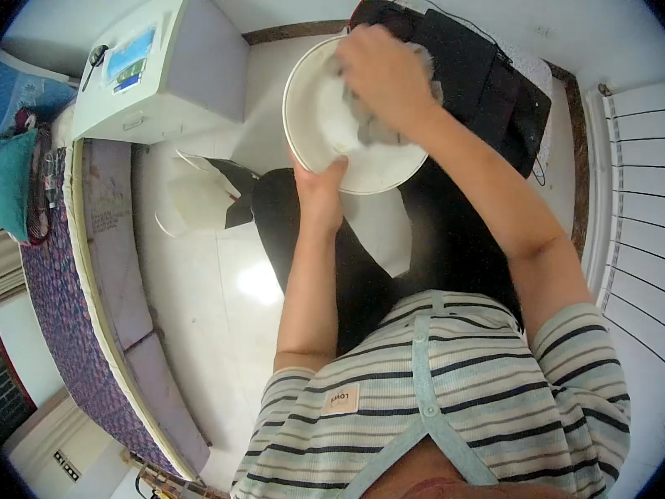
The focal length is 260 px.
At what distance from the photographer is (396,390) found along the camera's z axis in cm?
19.5

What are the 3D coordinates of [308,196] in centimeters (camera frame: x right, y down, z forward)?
(-2.7, -6.0, 28.3)

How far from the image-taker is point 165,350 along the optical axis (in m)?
1.003

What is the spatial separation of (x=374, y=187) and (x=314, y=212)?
0.086 meters

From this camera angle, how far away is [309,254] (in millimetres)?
324

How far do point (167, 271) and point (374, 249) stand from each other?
2.814ft

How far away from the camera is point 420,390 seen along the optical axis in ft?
0.606

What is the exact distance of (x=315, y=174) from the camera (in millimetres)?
277

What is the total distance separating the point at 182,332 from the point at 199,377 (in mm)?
279

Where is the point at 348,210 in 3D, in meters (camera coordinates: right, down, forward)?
(0.050, -0.126, 0.812)

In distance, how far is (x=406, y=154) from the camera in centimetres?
31.1

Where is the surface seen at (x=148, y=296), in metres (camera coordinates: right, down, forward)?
(-0.832, 0.216, 0.913)

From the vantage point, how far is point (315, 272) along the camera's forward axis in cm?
33.0

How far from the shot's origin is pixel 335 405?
20.5 centimetres

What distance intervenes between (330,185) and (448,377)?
0.230 m

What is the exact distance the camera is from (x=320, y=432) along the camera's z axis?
18.8cm
